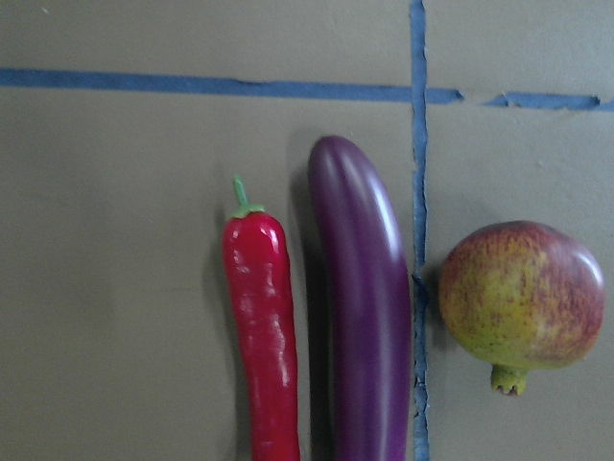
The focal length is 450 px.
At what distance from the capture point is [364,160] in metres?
0.233

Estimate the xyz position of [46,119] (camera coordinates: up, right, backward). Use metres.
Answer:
(0.059, -0.137, -0.233)

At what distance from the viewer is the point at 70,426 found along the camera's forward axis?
9.07 inches

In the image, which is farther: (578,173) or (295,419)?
(578,173)

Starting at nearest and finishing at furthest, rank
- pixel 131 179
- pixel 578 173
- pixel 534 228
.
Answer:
1. pixel 534 228
2. pixel 131 179
3. pixel 578 173

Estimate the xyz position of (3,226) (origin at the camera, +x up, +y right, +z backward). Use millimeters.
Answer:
(4, -156, -228)

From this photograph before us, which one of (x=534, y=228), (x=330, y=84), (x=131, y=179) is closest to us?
(x=534, y=228)

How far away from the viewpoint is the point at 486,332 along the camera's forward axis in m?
0.210

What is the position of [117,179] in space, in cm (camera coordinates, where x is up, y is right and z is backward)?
(2.9, -10.1, -23.8)

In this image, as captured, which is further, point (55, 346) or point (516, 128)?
point (516, 128)

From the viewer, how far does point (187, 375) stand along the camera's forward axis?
24.1 centimetres

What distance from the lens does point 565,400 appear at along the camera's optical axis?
280 mm

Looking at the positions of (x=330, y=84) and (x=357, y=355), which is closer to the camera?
(x=357, y=355)

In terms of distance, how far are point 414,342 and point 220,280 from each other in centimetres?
11.9

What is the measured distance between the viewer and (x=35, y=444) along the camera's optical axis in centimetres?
22.7

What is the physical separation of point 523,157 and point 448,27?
0.093 metres

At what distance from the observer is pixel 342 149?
0.232 meters

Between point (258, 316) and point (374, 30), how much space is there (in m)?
0.180

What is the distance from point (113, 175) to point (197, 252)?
6.0cm

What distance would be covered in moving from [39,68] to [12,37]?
21 mm

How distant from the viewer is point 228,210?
248 millimetres

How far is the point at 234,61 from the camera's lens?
0.823 ft

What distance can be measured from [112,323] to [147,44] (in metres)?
0.151
